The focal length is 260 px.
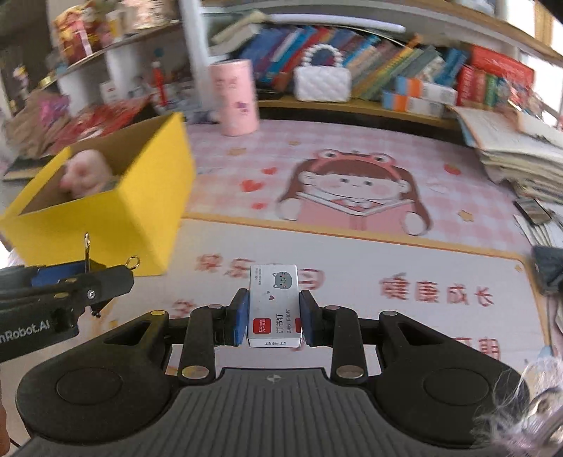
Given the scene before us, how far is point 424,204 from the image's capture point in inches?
12.73

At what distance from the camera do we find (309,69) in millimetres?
503

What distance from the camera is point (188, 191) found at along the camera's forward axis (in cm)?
38.1

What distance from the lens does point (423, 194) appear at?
33.9 cm

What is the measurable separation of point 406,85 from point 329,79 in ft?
0.58

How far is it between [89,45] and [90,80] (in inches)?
13.93

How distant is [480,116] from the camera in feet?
1.14

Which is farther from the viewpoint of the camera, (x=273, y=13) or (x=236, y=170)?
(x=273, y=13)

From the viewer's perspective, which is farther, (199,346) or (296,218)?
(296,218)

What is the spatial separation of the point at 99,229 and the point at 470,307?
38.3cm

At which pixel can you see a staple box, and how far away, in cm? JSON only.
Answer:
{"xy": [273, 306], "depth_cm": 12.5}

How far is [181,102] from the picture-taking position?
0.75 m

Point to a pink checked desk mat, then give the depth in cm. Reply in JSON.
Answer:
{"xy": [352, 148], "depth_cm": 45.2}

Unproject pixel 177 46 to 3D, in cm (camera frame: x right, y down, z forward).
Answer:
(-35.6, -71.2, 76.8)

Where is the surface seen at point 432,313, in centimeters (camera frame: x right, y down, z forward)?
(15.5, 7.6, 21.0)

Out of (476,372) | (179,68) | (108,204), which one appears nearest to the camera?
(476,372)

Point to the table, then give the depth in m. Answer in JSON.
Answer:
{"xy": [352, 253], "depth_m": 0.275}

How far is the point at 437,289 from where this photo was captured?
0.23 m

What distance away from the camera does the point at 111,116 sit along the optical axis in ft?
2.10

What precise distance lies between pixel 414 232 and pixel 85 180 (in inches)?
18.49
